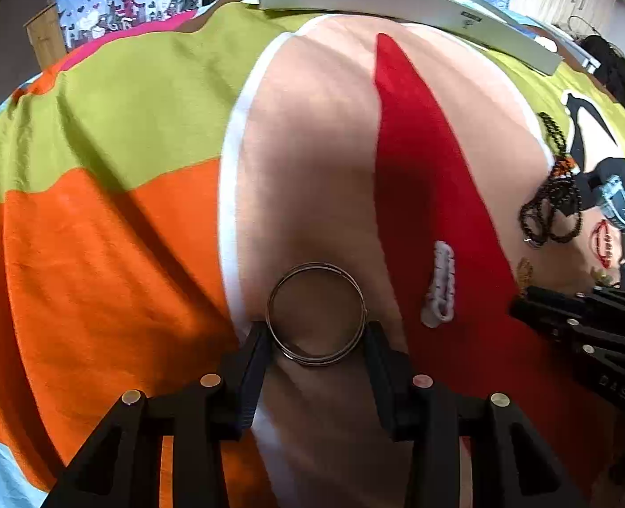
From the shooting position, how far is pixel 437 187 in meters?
0.152

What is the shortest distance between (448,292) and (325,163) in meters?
0.094

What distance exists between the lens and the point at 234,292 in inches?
4.74

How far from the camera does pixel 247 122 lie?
0.408 ft

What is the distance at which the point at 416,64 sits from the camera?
15.4 centimetres

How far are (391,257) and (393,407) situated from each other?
83 millimetres

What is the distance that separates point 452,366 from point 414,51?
0.701 feet

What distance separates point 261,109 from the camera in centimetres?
12.7

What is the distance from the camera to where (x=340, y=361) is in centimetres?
11.0

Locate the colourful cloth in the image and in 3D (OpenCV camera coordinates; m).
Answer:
(113,248), at (-0.092, -0.003, 0.101)

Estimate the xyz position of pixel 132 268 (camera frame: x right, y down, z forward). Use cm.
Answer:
(-8.2, 0.6, 10.4)

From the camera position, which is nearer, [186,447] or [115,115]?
[186,447]

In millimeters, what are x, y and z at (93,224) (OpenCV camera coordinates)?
(-107, -15, 101)

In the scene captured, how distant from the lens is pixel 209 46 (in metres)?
0.146

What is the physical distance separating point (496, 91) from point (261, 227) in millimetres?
219

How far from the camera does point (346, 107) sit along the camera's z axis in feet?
0.458

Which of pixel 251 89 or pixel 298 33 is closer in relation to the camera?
pixel 251 89

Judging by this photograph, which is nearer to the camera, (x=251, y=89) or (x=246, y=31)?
(x=251, y=89)
